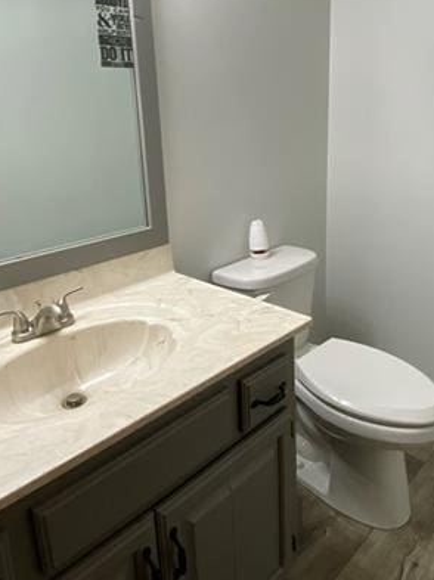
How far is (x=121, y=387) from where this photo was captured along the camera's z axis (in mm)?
927

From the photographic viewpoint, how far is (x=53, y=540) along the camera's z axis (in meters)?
0.78

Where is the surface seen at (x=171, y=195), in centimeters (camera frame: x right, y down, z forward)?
(-14, -31, 146)

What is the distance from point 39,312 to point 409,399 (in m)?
1.08

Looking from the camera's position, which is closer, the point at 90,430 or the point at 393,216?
the point at 90,430

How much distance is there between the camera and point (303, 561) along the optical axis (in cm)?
155

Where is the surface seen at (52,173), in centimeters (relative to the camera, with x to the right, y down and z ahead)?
(-45, -33, 123)

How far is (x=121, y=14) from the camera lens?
3.89ft

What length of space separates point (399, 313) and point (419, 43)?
3.54ft

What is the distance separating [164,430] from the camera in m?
0.90

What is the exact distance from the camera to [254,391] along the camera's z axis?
106 centimetres

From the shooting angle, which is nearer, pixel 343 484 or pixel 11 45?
pixel 11 45

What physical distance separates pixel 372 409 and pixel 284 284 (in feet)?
1.61

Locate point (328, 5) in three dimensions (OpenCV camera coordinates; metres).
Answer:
(0.46, -1.18, 1.78)

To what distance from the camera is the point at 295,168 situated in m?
1.88

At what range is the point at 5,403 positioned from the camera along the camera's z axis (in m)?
1.02

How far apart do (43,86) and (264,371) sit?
0.92 m

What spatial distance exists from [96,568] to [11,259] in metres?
0.69

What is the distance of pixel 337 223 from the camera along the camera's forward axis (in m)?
2.11

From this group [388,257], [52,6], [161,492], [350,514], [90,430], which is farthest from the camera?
[388,257]

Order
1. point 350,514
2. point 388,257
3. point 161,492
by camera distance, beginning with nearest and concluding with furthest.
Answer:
point 161,492 → point 350,514 → point 388,257

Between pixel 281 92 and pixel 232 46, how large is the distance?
0.30 metres

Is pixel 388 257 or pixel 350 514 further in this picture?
pixel 388 257
